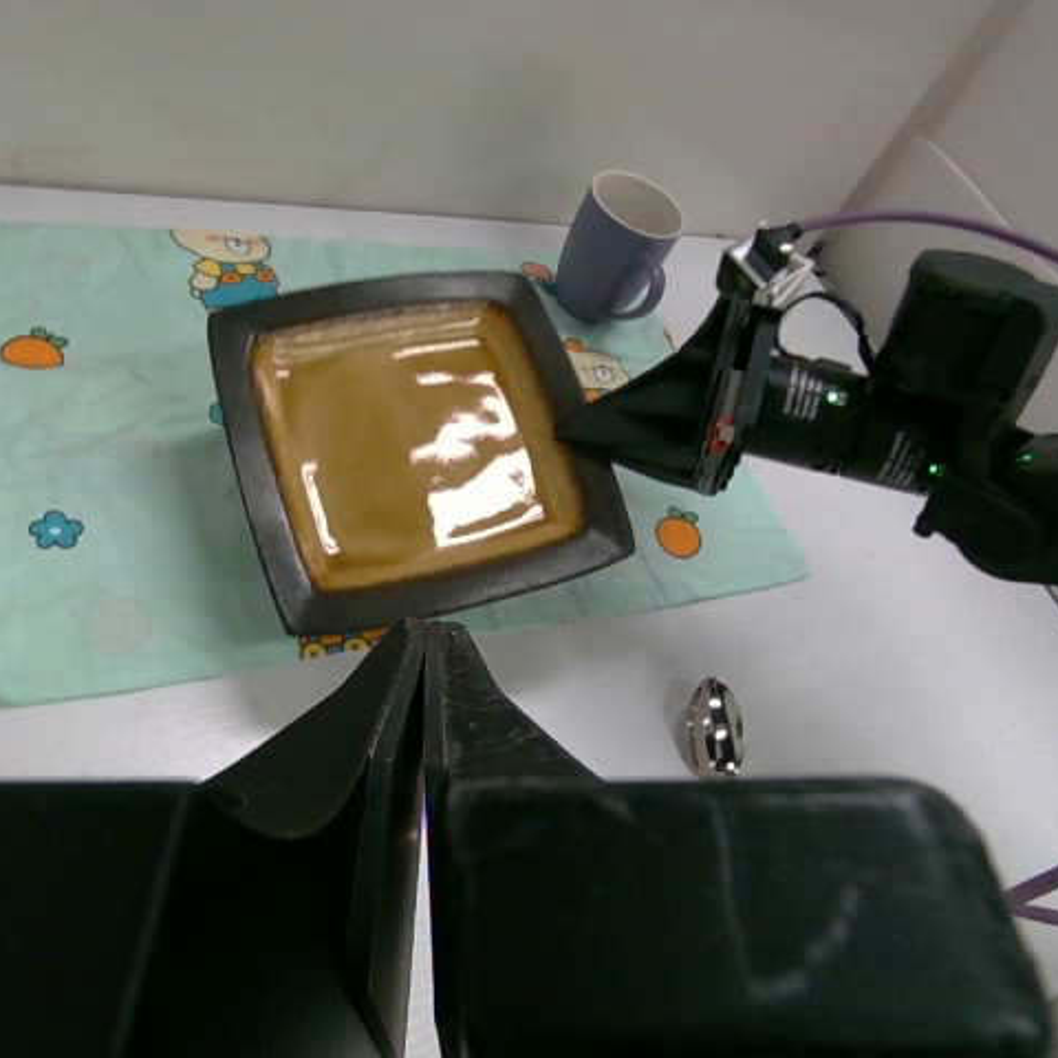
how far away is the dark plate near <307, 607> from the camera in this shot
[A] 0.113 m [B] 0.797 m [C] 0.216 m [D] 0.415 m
[D] 0.415 m

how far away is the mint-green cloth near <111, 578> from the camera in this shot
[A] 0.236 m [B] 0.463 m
[B] 0.463 m

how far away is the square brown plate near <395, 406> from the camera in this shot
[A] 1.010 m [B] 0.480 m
[B] 0.480 m

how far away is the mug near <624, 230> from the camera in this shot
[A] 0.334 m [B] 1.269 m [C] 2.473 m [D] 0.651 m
[D] 0.651 m

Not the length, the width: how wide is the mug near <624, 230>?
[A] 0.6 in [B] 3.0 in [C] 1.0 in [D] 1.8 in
[B] 3.0 in

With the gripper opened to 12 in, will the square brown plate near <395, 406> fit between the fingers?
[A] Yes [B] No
[A] Yes

